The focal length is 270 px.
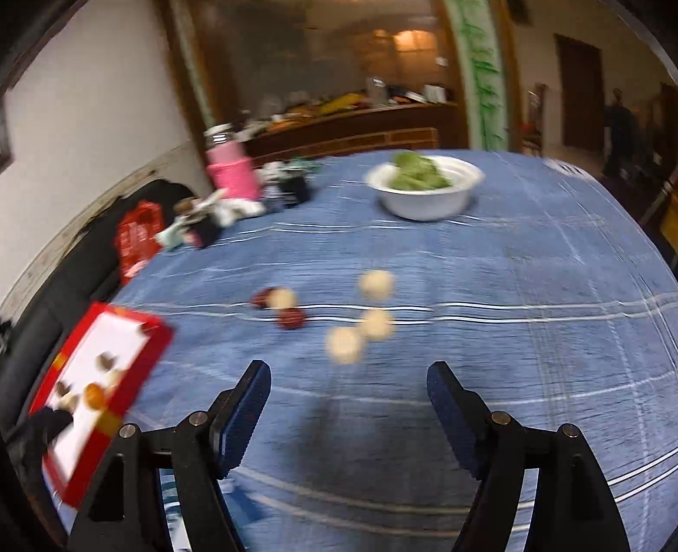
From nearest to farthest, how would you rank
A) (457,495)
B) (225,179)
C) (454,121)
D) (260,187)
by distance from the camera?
(457,495), (225,179), (260,187), (454,121)

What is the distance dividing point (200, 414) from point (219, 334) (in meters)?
0.194

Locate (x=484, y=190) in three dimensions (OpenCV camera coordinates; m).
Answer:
(0.227, -0.138, 0.360)

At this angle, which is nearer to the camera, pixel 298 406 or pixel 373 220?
pixel 298 406

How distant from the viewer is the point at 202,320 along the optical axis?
273 mm

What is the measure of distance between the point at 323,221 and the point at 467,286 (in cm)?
22.3

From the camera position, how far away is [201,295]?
315mm

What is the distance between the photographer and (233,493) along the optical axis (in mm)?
125

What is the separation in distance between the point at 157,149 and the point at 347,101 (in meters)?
1.254

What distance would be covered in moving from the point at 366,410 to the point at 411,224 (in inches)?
9.31

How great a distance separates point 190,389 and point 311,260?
0.192 metres

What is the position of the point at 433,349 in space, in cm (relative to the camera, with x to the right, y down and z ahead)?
(6.9, 5.4, 18.3)

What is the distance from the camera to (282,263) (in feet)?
1.041

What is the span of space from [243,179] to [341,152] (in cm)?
75.4

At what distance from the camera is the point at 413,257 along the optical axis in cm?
27.0

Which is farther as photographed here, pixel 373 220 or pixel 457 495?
pixel 373 220

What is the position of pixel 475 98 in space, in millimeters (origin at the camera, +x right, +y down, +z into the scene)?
(606, -822, 898)

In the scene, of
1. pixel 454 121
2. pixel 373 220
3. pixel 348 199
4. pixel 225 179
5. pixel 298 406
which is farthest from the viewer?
pixel 454 121

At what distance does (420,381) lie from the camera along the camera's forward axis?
0.547 ft

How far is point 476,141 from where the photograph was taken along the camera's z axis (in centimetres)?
102.2

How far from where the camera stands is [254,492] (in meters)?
0.125

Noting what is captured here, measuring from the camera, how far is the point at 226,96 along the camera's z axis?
121.8cm

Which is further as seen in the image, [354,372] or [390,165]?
[390,165]
